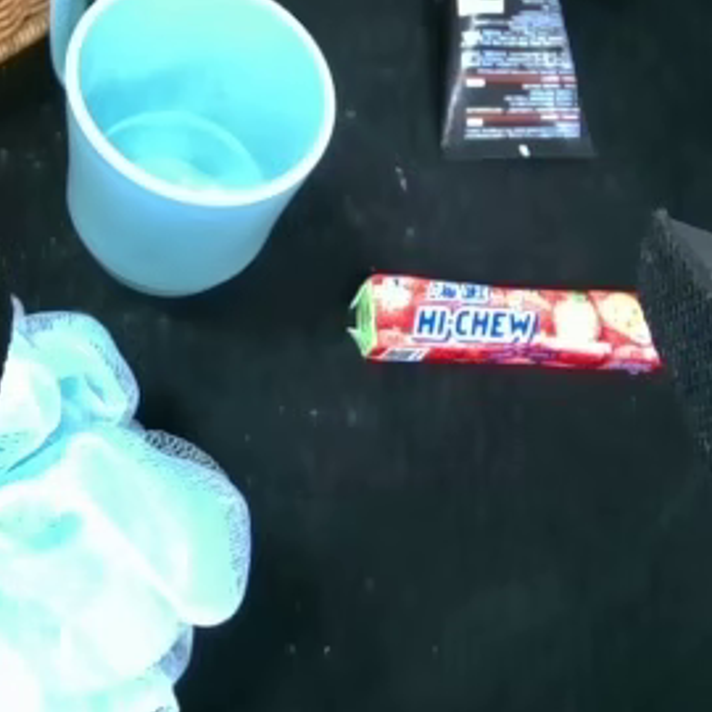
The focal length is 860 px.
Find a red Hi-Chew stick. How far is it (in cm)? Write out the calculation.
Pixel: (507, 325)
Edge pixels: (504, 364), (507, 288)
Apparent span = √((507 − 504)² + (364 − 288)²) = 76 px
True span ≈ 2.9 cm
Depth = focal length × true span ÷ apparent span = 860 × 2.9 ÷ 76 = 32.8 cm
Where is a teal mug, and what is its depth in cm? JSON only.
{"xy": [193, 122], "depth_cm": 31.3}
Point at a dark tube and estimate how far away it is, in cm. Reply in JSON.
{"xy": [504, 48], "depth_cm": 37.5}
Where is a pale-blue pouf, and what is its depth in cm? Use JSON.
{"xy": [61, 555], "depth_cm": 19.1}
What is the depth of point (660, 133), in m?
0.404
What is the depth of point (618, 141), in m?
0.397
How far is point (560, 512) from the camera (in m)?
0.318
